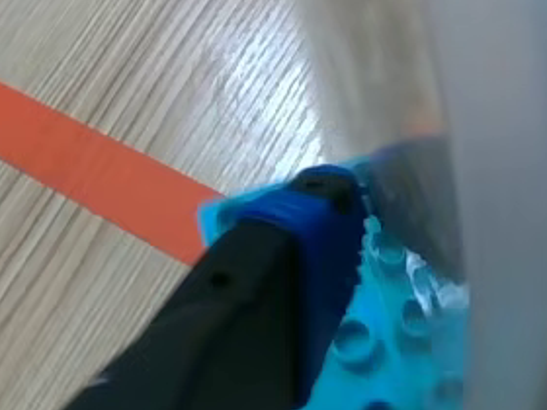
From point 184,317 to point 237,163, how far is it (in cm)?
11.6

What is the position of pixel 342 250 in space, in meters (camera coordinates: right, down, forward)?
(0.012, 0.007, 0.127)

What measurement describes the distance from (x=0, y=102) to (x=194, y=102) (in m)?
0.063

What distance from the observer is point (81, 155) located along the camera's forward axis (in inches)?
8.53

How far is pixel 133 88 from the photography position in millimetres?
219

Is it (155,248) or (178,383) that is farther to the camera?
(155,248)

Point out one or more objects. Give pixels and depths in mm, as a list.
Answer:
- card (493, 55): 54 mm

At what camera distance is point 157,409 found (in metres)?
0.072

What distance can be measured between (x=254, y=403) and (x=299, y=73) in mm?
124

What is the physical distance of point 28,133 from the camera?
0.225 meters

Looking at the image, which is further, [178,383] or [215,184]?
[215,184]

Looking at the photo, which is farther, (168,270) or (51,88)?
(51,88)

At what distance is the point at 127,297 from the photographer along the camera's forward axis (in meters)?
0.197

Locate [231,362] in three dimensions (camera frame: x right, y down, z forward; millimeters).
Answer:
(-4, 17, 85)

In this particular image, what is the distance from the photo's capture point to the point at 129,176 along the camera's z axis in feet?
0.687

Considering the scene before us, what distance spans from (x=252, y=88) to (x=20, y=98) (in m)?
0.073

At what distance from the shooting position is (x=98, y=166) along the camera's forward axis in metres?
0.214

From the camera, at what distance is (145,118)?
0.214m
